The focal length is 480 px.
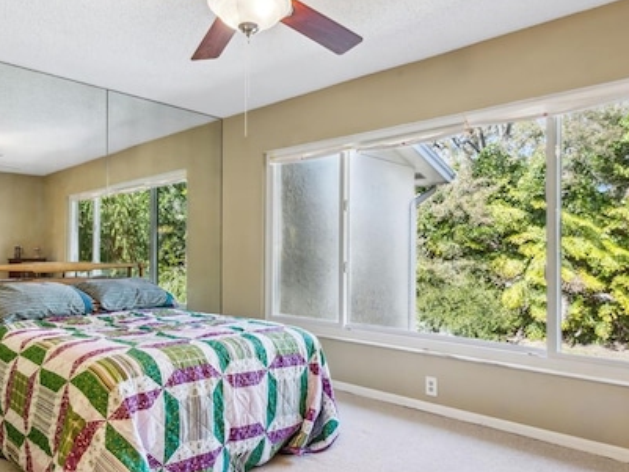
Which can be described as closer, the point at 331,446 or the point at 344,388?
the point at 331,446

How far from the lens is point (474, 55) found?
325 centimetres

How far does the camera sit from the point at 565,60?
2915 mm

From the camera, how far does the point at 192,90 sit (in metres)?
4.01

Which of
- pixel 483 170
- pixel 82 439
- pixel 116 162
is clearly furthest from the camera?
pixel 116 162

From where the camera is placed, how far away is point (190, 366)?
6.90 feet

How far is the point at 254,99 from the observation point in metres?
4.32

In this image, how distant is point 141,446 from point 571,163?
2784 millimetres

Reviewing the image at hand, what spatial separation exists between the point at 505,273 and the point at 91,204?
10.4ft

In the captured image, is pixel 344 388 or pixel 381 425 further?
pixel 344 388

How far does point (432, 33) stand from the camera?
3062mm

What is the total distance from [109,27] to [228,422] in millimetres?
2372

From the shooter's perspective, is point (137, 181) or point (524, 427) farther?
point (137, 181)

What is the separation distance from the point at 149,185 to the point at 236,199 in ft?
2.80

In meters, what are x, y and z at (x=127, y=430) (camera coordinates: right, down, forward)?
(-0.71, 0.73, 1.75)

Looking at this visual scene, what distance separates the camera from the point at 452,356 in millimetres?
3295

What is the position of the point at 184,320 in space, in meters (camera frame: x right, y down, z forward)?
(-0.82, 0.53, 2.95)

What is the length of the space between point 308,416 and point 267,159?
257 cm

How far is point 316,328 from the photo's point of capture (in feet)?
13.5

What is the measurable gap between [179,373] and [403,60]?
2.66 m

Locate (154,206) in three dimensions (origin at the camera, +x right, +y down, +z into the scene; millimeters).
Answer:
(-1477, -273, 4299)

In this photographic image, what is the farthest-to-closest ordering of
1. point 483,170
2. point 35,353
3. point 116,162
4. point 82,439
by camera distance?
point 116,162
point 483,170
point 35,353
point 82,439

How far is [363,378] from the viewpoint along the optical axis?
376 cm
